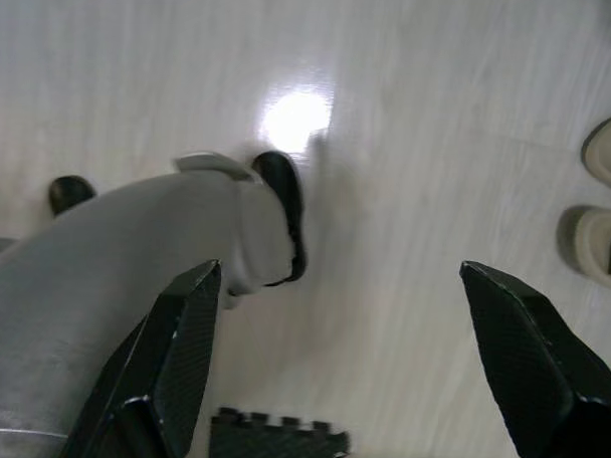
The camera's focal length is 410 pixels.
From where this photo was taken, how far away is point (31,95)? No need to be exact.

About 57 cm from the camera.

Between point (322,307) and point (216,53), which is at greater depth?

Point (322,307) sits farther back.

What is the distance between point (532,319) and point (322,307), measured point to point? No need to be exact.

My estimate is 58 cm.

